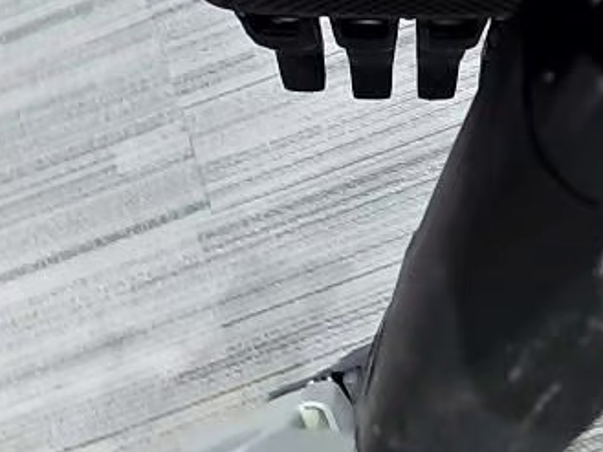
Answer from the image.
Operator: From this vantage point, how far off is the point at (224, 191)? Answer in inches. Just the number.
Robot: 24.9
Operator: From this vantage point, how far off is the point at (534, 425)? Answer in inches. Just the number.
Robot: 3.1
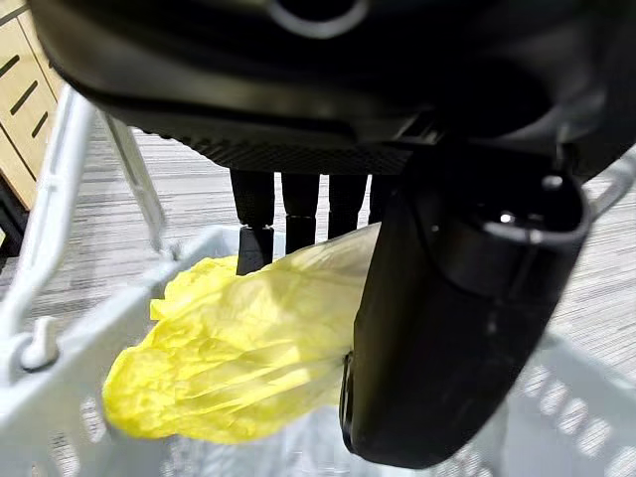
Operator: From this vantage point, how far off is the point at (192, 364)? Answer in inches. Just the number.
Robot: 4.2
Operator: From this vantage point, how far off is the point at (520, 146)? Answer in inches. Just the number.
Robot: 2.1
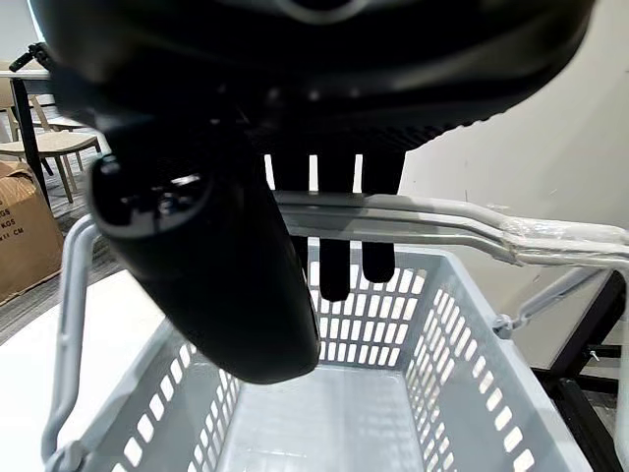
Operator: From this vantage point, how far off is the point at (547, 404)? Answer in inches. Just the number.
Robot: 7.1
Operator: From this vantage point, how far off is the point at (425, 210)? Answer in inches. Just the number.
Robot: 3.6
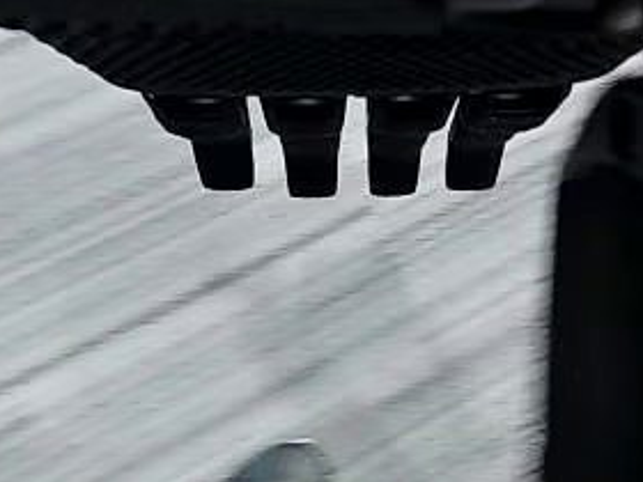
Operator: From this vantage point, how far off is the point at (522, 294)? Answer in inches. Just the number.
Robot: 25.2
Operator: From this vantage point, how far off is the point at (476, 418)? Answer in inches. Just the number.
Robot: 23.8
